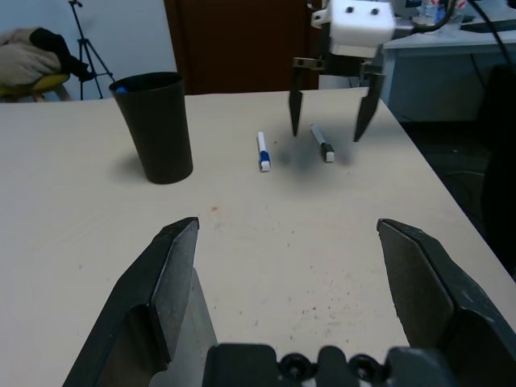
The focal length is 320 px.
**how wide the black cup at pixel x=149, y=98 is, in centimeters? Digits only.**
6.3

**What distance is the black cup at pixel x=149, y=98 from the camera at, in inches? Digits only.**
12.4

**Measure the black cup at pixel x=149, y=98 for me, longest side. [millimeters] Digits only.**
132

